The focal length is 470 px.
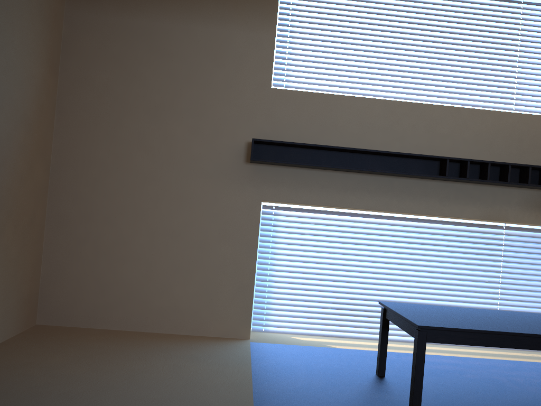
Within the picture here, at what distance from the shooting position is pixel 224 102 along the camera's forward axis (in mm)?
4691

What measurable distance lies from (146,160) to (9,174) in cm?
124

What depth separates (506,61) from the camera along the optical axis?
522cm

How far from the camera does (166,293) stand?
465 centimetres

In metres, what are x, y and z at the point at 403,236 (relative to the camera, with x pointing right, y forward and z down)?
(1.46, 5.14, 0.23)

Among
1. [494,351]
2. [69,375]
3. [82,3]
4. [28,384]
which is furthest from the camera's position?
[494,351]

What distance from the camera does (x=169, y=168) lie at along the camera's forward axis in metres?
4.66

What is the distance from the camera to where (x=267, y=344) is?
4.54 metres

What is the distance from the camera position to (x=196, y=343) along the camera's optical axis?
173 inches

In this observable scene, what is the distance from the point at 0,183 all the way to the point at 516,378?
464 centimetres

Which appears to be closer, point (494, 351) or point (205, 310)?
point (205, 310)

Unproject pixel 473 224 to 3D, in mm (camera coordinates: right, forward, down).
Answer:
(2250, 5201, 100)

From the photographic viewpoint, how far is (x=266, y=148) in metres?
4.68

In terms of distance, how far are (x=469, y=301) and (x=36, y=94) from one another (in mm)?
4850

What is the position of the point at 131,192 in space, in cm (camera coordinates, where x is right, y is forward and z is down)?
(-138, 463, -22)

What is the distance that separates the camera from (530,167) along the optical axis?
4666mm

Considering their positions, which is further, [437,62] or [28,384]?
[437,62]

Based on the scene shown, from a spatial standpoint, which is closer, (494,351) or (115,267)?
(115,267)

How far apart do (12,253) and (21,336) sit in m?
0.76

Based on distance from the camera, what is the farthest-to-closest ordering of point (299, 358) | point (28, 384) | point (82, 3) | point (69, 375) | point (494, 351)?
1. point (494, 351)
2. point (82, 3)
3. point (299, 358)
4. point (69, 375)
5. point (28, 384)

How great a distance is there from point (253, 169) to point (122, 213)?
137 centimetres

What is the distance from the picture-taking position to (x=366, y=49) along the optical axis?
5.13 metres

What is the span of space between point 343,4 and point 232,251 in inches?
116
